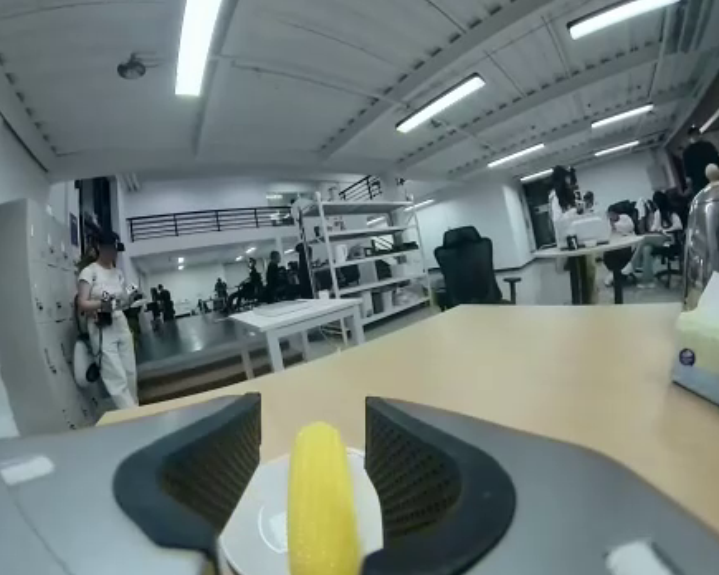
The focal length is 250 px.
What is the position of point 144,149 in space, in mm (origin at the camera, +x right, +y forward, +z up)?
(-2507, 2047, 1667)

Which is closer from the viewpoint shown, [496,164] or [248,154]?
[248,154]

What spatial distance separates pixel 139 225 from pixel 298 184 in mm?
3888

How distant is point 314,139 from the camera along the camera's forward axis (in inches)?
126.75

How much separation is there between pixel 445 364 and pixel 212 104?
262.4 cm

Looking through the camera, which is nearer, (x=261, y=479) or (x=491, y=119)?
(x=261, y=479)

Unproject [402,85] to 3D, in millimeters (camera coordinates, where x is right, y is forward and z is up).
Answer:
(557, 2309, 2209)

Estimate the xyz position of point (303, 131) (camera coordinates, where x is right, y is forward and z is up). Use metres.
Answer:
(-0.693, 2.924, 2.096)

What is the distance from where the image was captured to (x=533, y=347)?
0.41 m

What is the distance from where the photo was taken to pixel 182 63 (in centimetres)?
100.5

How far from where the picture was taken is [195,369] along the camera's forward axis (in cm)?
223.1

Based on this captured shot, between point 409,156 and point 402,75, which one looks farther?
point 409,156

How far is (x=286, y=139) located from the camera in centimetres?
300.5

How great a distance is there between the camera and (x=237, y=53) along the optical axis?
139.4cm

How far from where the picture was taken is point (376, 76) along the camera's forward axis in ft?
7.09

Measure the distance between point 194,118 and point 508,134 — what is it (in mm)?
5061

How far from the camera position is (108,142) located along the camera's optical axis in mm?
1666

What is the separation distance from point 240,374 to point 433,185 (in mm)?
5119

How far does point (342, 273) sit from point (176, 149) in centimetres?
302.4

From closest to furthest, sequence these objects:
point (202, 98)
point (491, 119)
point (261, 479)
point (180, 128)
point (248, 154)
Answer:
point (261, 479) < point (202, 98) < point (180, 128) < point (248, 154) < point (491, 119)

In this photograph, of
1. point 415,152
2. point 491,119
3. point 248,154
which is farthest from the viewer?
point 415,152

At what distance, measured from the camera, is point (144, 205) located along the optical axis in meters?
4.05

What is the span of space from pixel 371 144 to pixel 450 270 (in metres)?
2.74
